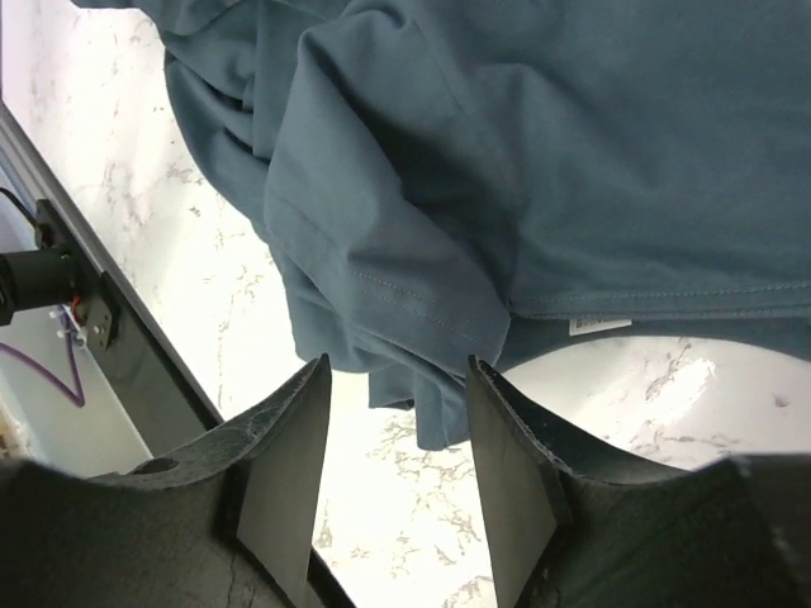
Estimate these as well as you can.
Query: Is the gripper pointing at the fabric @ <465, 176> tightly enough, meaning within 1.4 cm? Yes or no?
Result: no
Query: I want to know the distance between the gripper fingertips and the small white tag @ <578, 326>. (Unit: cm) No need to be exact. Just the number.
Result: 10
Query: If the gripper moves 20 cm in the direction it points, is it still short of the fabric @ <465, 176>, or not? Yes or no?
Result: no
